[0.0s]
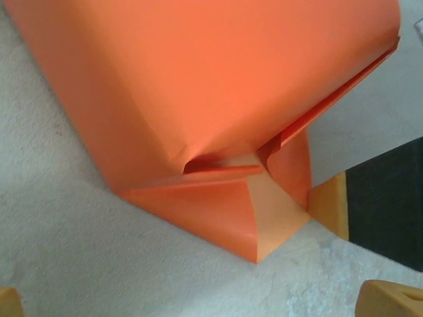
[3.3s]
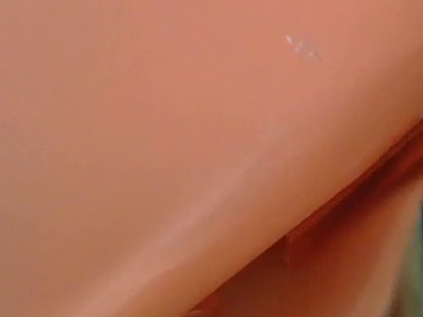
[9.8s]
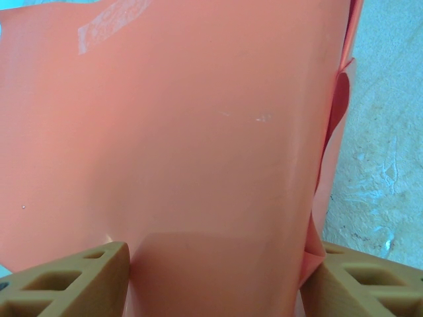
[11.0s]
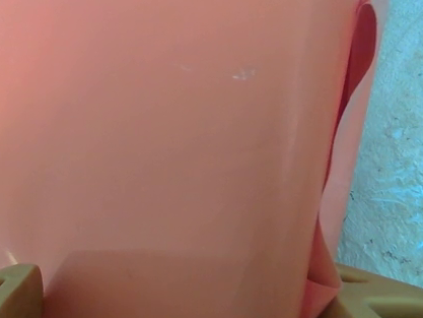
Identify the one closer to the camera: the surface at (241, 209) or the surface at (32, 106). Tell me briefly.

That would be the surface at (241, 209).

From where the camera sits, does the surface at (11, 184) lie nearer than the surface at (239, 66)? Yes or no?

No.

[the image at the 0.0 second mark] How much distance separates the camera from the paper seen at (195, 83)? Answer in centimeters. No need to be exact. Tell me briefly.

Its depth is about 11 cm.

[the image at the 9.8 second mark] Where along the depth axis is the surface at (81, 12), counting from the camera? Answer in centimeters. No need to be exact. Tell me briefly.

Estimated at 14 cm.

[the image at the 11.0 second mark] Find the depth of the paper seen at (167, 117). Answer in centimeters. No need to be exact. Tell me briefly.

The paper seen at (167, 117) sits about 9 cm away.

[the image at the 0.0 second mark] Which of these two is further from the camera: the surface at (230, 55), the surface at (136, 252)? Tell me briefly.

The surface at (136, 252), by depth.

